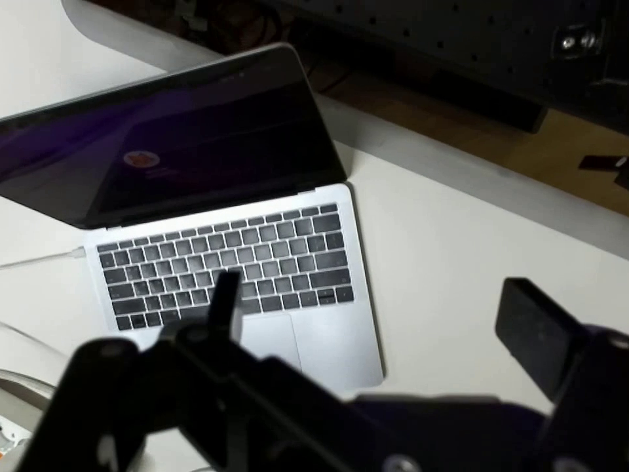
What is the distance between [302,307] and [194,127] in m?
0.237

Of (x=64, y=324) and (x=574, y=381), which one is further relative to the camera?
(x=64, y=324)

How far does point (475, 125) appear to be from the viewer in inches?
47.13

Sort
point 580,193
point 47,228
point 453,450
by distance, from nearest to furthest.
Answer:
point 453,450
point 47,228
point 580,193

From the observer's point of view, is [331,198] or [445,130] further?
[445,130]

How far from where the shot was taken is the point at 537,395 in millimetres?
502

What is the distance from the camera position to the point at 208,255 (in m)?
0.519

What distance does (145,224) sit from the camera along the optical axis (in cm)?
52.5

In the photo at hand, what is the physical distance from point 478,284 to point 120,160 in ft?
1.165

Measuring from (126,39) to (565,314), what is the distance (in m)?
0.496

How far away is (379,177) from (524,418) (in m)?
0.400

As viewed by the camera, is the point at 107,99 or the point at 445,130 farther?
the point at 445,130

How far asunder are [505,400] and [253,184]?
339 mm

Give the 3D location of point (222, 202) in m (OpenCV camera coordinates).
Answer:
(-0.098, -0.035, 0.507)

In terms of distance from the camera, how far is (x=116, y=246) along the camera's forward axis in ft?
1.756

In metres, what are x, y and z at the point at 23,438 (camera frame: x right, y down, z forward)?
(-0.354, 0.247, 0.563)

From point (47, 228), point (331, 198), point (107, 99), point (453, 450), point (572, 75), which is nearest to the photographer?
point (453, 450)

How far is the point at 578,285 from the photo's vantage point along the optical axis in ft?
1.560

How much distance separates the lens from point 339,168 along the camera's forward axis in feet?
1.490

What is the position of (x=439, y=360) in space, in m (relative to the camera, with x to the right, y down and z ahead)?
(0.130, 0.130, 0.509)

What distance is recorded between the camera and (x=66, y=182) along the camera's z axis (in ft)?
1.364

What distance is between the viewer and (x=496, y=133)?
1.192 m

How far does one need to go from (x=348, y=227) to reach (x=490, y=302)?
159mm
